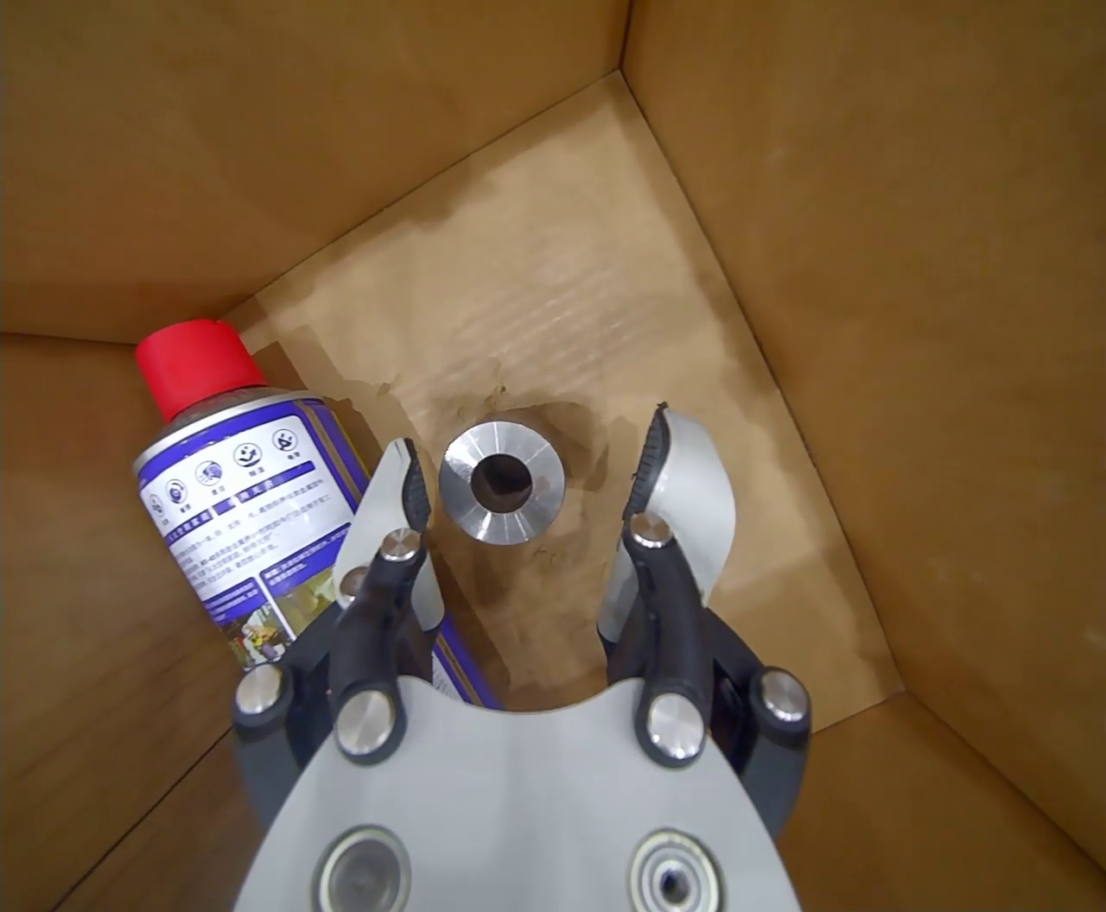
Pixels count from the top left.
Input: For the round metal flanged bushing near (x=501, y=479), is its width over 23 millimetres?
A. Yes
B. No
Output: A.
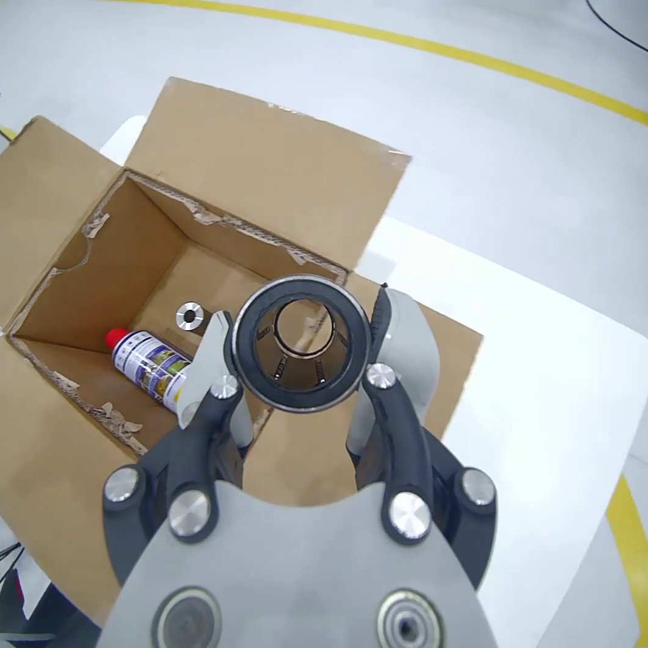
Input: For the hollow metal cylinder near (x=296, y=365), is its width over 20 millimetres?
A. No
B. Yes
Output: B.
